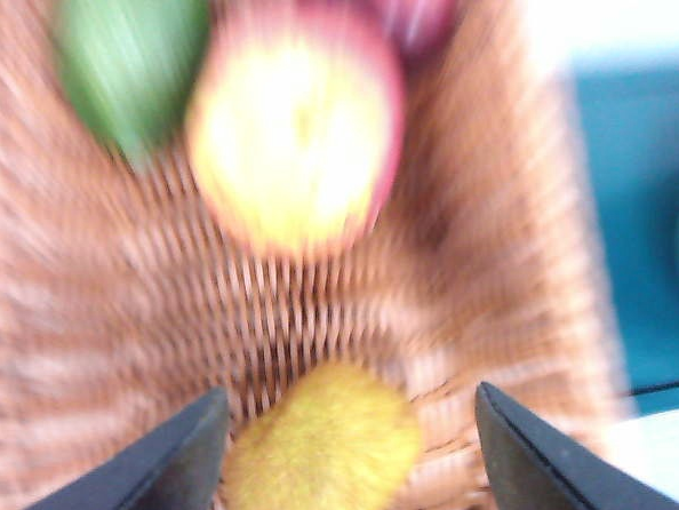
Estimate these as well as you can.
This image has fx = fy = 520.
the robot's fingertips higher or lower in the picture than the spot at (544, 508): Higher.
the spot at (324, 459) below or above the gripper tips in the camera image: Below.
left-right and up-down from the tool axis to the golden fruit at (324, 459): 10 millimeters to the left / 39 millimeters down.
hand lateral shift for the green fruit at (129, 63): 77 millimeters to the left.
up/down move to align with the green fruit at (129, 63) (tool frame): 76 millimeters up.
